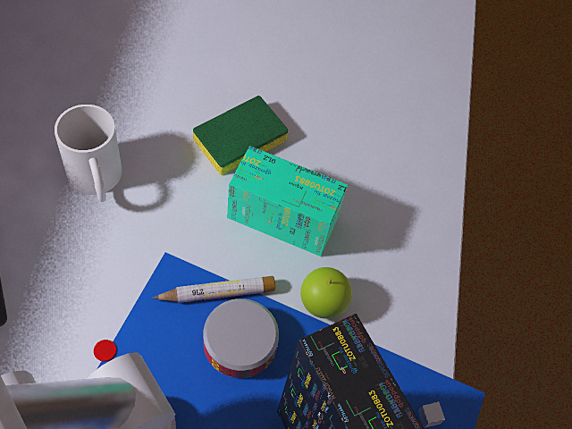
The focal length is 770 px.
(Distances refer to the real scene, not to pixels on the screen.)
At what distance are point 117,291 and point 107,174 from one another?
0.147 m

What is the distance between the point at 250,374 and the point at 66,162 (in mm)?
335

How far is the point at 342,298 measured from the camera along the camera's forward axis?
876 mm

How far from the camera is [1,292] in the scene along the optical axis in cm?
88.4

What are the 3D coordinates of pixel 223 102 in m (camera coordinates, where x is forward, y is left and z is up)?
(1.059, 0.086, 0.155)

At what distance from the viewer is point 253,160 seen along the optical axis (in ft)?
3.008

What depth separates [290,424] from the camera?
815 millimetres

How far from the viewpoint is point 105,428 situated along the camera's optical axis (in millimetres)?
667

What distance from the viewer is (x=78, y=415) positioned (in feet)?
2.041

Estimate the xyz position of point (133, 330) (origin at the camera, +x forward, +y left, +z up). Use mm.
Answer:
(883, 176, -133)

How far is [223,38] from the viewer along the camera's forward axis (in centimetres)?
111.5

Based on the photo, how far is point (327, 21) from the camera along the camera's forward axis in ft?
3.777

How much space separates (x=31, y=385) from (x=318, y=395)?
0.781 ft

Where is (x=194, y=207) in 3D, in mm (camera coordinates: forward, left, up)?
(972, 116, 8)

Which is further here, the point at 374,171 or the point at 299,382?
the point at 374,171

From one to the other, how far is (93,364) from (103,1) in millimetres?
555

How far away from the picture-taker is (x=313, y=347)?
65.4 cm

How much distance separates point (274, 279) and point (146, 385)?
0.266 meters

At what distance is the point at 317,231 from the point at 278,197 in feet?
0.206
